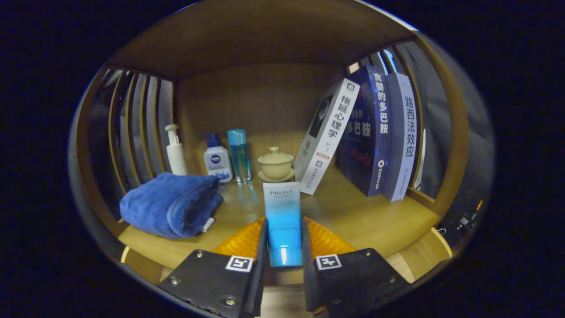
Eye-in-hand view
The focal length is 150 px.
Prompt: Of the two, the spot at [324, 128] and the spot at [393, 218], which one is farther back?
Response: The spot at [324, 128].

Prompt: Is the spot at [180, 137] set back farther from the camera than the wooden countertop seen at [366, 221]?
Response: Yes.

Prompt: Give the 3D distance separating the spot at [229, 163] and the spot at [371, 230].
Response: 32.7 cm.

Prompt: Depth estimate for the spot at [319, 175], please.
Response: 24.8 cm.

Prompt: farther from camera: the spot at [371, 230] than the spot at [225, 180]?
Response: No.

